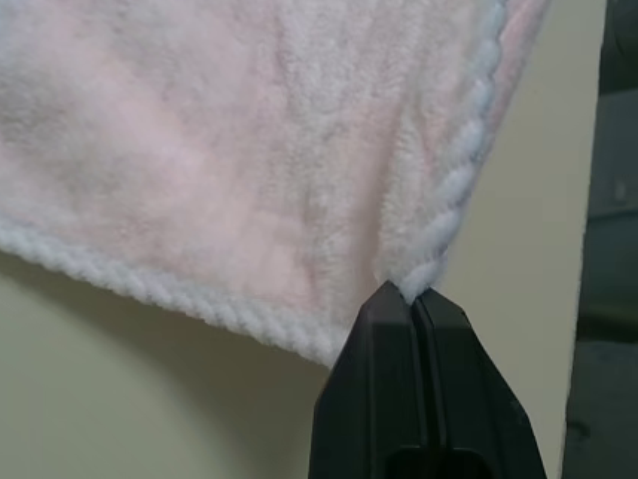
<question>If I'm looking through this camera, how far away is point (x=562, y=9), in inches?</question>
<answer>10.1 inches</answer>
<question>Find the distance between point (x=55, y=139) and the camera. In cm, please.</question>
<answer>18.4 centimeters</answer>
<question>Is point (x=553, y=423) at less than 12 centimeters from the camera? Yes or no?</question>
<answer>no</answer>
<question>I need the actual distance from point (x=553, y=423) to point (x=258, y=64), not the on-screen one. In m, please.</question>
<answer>0.172 meters</answer>
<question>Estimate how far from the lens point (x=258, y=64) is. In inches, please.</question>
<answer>7.6 inches</answer>
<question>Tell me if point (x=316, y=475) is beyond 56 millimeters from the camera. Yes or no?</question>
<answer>yes</answer>
